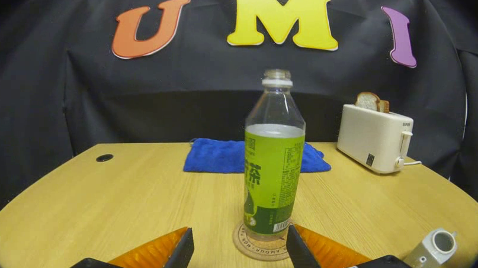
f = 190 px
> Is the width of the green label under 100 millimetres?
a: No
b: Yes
b: Yes
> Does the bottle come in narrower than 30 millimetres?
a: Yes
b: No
b: No
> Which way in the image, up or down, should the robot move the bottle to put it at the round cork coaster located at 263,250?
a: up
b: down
b: down
